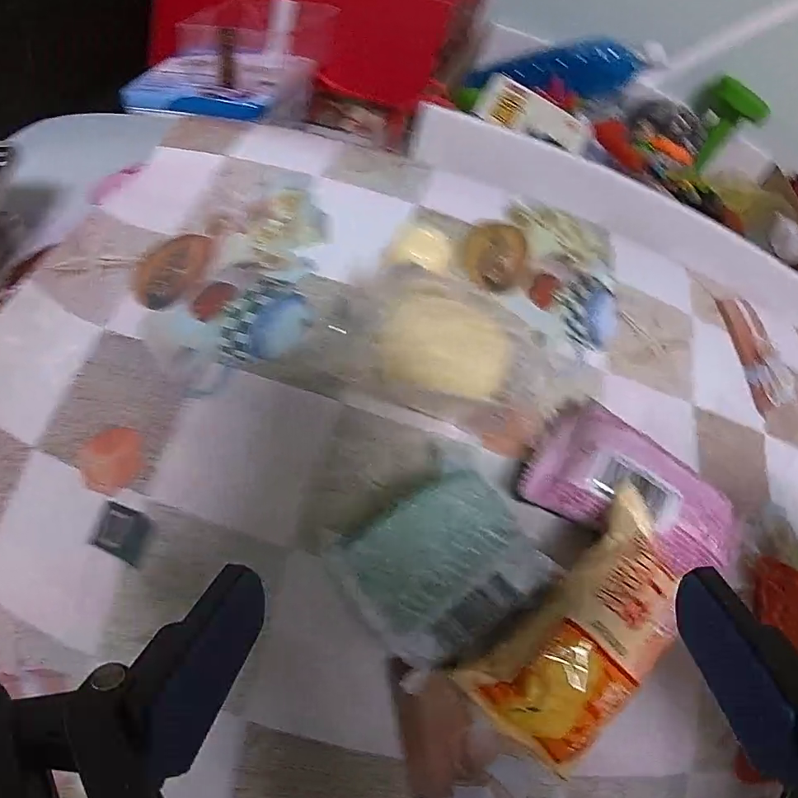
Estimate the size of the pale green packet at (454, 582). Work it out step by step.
Real span ≈ 5.7 cm
Edge pixels: (395, 499), (492, 636)
Span in the image = √((492 − 395)² + (636 − 499)²) = 168 px
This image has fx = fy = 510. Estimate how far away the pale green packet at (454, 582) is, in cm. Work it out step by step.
Depth = focal length × real span / span in the image = 510 × 5.7 / 168 = 17.3 cm
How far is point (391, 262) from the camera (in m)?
0.215
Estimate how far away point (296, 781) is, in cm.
13.6
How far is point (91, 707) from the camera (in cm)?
5.3
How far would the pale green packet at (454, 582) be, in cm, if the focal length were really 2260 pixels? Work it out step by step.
Depth = focal length × real span / span in the image = 2260 × 5.7 / 168 = 76.7 cm
